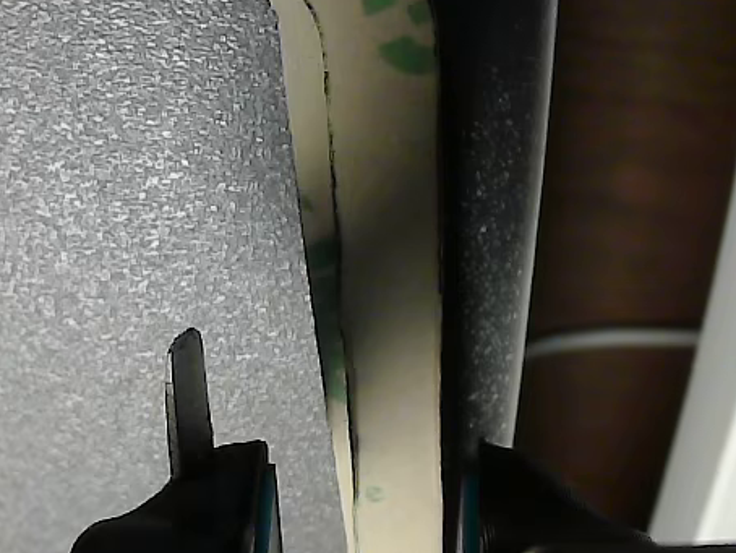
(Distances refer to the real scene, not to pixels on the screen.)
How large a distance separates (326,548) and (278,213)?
0.203ft

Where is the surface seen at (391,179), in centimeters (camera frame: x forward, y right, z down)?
(11.3, 0.2, -1.0)

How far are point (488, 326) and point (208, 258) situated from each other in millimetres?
39

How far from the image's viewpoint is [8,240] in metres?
0.146

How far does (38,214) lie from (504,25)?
66mm

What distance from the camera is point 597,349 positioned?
0.489m

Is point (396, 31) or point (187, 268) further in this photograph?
point (187, 268)

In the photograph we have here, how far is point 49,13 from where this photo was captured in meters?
0.129

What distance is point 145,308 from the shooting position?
0.152 m

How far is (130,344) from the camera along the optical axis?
6.10 inches

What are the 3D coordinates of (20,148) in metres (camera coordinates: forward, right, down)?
(0.138, -0.045, -0.017)

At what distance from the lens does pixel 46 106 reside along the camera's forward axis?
5.32 inches

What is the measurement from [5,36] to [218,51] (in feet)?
0.090

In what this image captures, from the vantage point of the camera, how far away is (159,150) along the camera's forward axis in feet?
0.456

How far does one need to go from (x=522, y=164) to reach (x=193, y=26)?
1.74 inches

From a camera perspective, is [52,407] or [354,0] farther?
[52,407]

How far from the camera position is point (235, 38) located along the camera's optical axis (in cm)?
13.1

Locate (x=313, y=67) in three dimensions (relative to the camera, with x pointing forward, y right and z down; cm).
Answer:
(10.9, -0.5, -2.1)

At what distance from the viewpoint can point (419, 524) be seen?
0.138 meters

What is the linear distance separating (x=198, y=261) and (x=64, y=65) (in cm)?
3.2

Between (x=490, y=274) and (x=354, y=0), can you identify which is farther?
(x=490, y=274)
